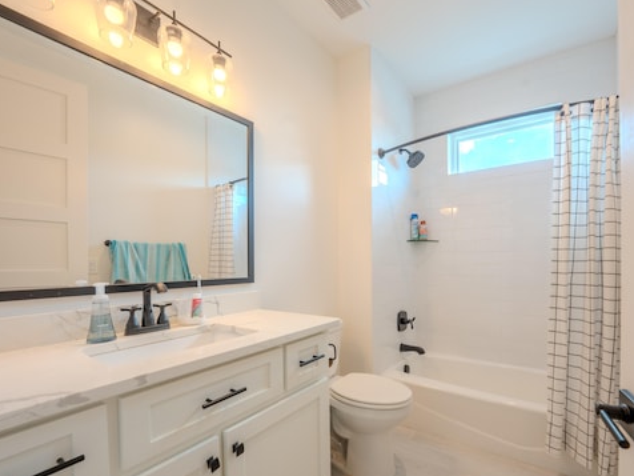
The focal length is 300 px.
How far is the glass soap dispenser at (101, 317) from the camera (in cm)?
99.8
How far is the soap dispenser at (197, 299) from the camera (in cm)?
129.3
